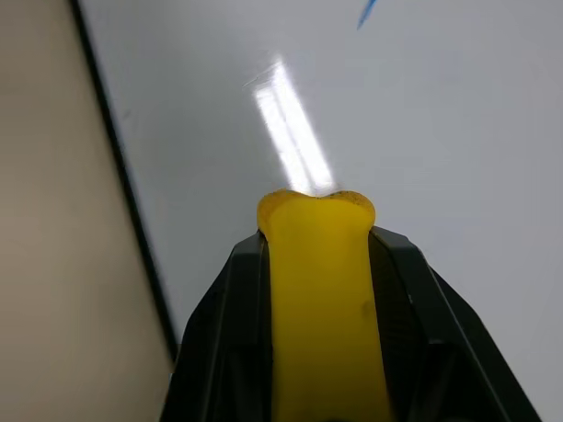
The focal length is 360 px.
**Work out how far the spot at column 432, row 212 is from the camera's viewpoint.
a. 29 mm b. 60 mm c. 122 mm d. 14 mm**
c.

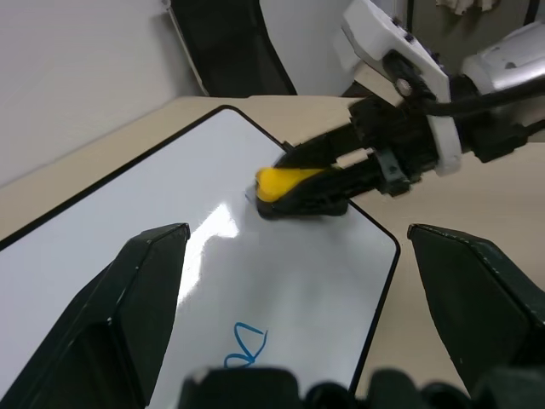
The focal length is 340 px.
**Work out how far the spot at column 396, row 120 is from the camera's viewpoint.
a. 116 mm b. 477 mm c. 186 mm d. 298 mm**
c.

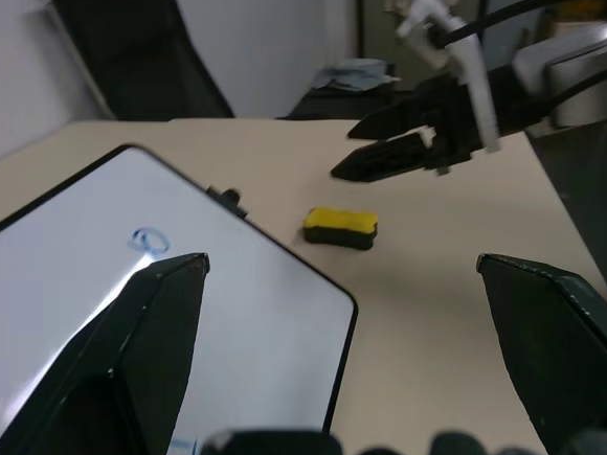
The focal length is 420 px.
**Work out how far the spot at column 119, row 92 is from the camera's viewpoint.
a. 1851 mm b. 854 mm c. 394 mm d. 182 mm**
b.

